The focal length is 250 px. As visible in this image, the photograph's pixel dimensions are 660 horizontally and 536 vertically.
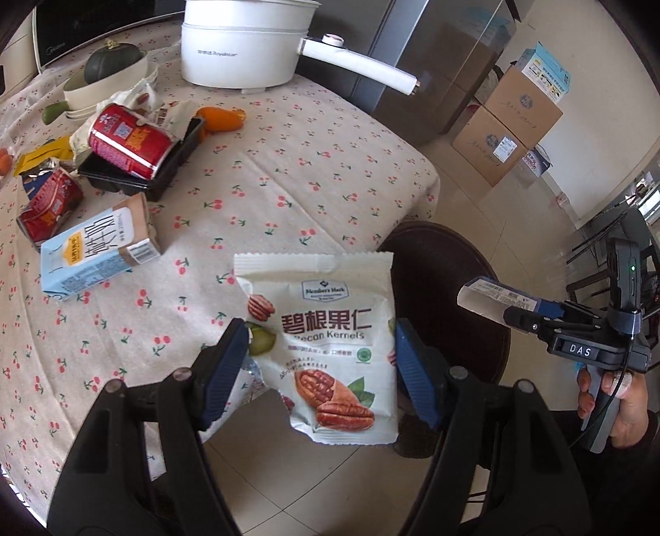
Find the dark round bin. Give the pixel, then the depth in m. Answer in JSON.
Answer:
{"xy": [440, 292], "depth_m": 0.410}

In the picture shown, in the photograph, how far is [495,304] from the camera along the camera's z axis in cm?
20.5

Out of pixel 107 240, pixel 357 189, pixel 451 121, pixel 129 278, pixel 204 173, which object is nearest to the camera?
pixel 107 240

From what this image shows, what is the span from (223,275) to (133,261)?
0.078m

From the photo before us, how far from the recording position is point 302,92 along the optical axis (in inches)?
15.02

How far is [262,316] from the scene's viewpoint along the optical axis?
110 mm

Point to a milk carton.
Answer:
(94, 251)

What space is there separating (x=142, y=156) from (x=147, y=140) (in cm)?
1.5

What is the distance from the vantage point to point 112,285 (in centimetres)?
16.2

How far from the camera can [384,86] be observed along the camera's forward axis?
0.431 metres

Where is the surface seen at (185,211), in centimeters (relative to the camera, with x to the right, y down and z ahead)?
(-12.1, -4.3, 20.5)

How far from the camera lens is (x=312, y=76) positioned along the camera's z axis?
53.2 cm

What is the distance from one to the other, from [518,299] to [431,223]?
0.162 m

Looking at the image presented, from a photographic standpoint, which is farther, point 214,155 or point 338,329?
point 214,155

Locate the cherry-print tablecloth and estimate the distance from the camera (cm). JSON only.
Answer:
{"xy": [309, 165], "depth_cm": 27.7}

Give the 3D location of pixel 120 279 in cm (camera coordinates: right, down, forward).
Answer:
(-16.9, 1.7, 16.6)

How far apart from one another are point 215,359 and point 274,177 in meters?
0.210

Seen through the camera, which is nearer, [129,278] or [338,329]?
[338,329]

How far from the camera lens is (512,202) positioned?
3.547ft

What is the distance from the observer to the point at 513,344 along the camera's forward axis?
0.643 meters
